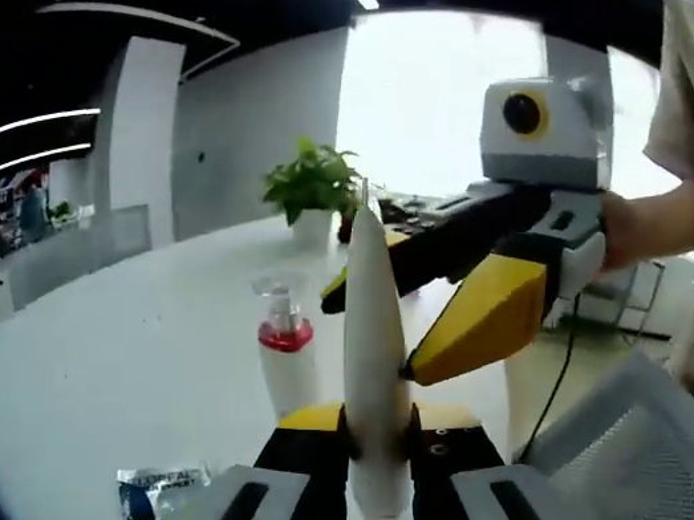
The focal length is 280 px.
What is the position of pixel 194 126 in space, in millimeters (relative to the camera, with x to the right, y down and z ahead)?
(-1805, -1583, 2677)

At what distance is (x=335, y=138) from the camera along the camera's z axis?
7.425 feet

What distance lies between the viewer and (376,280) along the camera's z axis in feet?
0.277

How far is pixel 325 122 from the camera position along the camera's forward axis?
224.4 cm

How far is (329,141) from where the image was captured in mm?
2281

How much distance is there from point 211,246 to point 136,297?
45.0 cm

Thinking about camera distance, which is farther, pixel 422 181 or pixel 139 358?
pixel 422 181

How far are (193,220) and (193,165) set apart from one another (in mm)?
661

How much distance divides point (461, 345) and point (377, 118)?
93.78 inches

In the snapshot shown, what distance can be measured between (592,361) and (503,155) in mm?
2149

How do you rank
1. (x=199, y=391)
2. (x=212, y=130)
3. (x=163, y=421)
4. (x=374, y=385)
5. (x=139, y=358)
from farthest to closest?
(x=212, y=130) → (x=139, y=358) → (x=199, y=391) → (x=163, y=421) → (x=374, y=385)

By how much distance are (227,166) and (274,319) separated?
2.919 meters

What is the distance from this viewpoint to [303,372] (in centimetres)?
21.1

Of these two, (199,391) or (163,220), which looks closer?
(199,391)

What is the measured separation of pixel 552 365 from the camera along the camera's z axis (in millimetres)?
1337

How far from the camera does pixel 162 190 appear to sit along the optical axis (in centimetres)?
227.0

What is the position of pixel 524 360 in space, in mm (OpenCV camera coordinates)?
(1109, 614, 1423)

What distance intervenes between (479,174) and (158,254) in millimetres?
2144

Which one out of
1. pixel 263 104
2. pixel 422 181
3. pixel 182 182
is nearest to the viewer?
pixel 422 181

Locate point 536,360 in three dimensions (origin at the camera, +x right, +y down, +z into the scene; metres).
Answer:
(1.208, 0.625, 1.414)

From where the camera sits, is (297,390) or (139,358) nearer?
(297,390)

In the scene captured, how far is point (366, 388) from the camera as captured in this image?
8.0 cm

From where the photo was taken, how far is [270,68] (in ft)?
7.402
